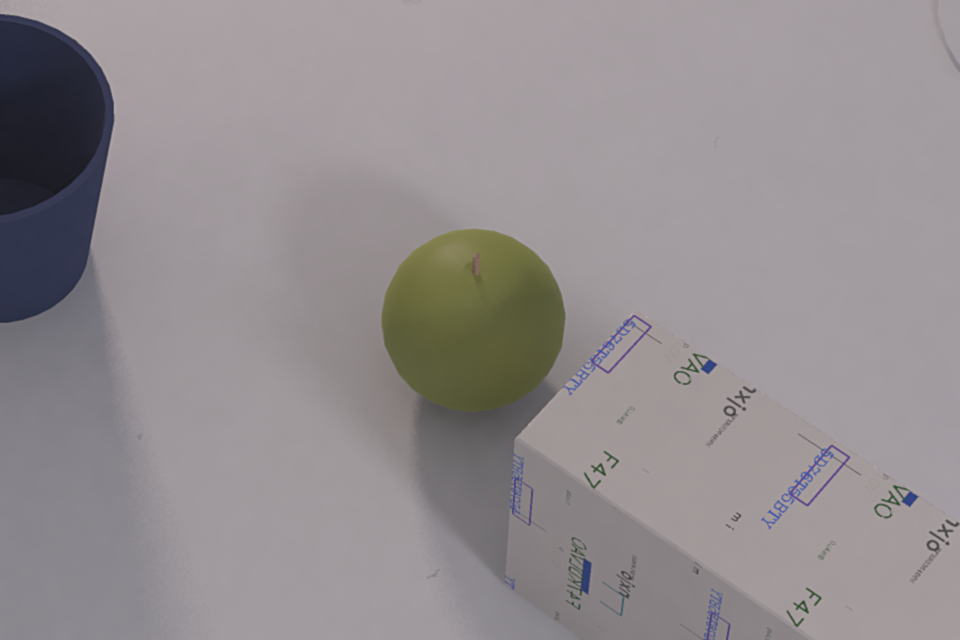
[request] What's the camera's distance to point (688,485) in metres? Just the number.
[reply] 1.131
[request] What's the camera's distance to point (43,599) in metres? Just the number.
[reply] 1.210
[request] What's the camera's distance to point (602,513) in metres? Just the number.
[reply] 1.135
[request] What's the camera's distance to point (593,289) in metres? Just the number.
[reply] 1.286
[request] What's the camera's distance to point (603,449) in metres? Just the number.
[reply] 1.137
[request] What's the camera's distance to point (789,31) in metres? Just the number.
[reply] 1.354
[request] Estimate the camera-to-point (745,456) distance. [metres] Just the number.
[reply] 1.137
